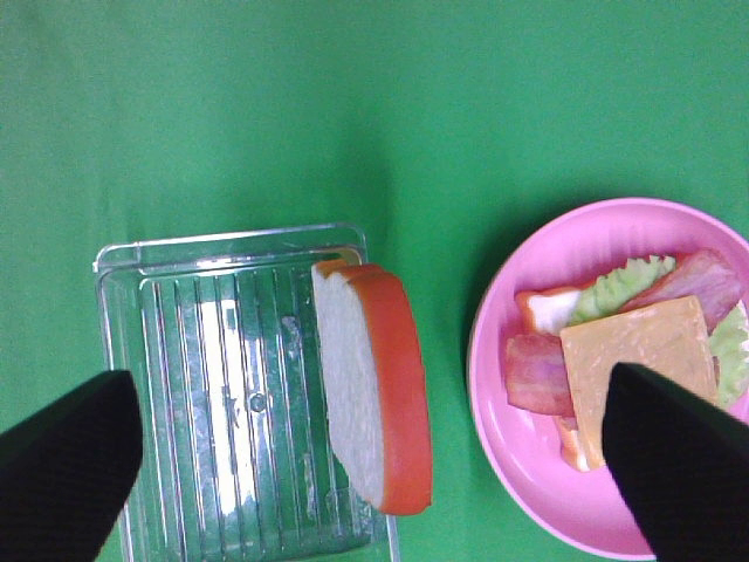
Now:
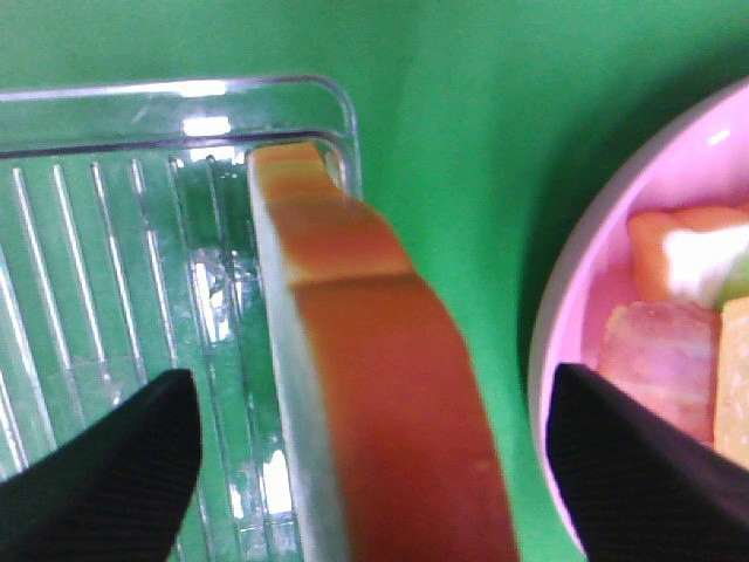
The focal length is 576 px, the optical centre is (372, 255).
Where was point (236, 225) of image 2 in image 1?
[302, 303]
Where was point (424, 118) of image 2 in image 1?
[398, 246]
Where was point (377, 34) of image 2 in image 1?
[372, 207]
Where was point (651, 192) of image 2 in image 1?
[524, 280]
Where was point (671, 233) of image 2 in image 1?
[531, 297]
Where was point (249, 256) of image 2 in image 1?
[308, 322]
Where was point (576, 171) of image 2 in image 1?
[483, 271]
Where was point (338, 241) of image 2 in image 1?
[361, 270]
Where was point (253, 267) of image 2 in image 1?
[310, 328]
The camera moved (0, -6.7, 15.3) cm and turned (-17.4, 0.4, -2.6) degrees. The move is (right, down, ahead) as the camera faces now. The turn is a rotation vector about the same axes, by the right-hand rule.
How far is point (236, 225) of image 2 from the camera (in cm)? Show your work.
Same point in image 1: (302, 303)
Lens distortion: small
With the camera's turn undone = (302, 303) rotated by (17.4, -0.4, 2.6) degrees = (298, 122)
Parallax in y = 122 - 225 = -103 px
Pixels from centre = 122 - 255 = -133 px
Depth = (focal length * move down - pixels from centre * move ahead) / parallax = (576 * (-6.7) - (-133) * 15.3) / (-103) = (-3859.2 - (-2034.9)) / (-103) = -1824.3 / (-103) = 17.7 cm
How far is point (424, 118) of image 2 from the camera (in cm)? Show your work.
Same point in image 1: (398, 246)
Lens distortion: small
With the camera's turn undone = (398, 246) rotated by (17.4, -0.4, 2.6) degrees = (400, 66)
Parallax in y = 66 - 118 = -52 px
Pixels from centre = 66 - 255 = -189 px
Depth = (focal length * move down - pixels from centre * move ahead) / parallax = (576 * (-6.7) - (-189) * 15.3) / (-52) = (-3859.2 - (-2891.7)) / (-52) = -967.5 / (-52) = 18.6 cm
